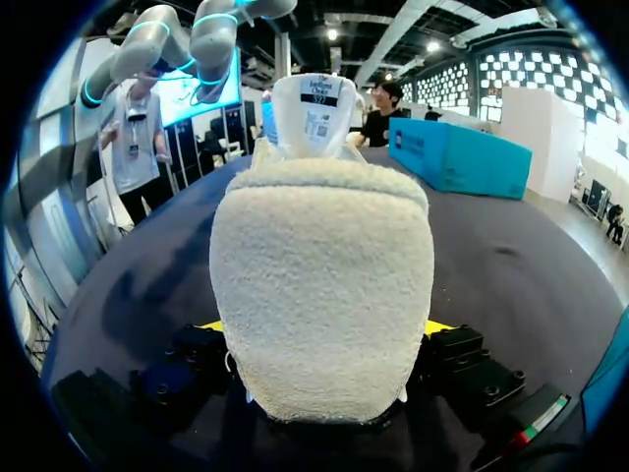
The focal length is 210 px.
the spot at pixel x=420, y=98 depth (m): 5.30
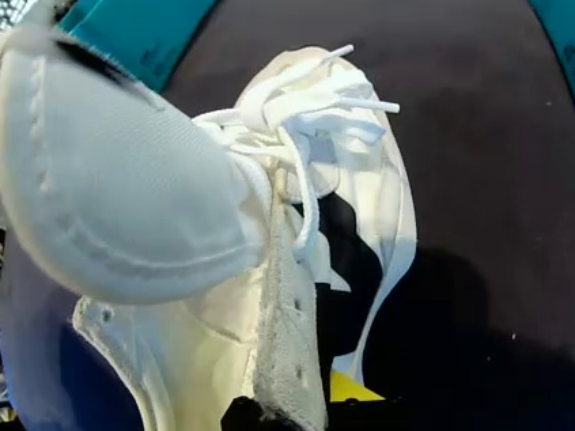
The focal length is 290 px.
the spot at pixel x=162, y=42 depth (m): 0.27
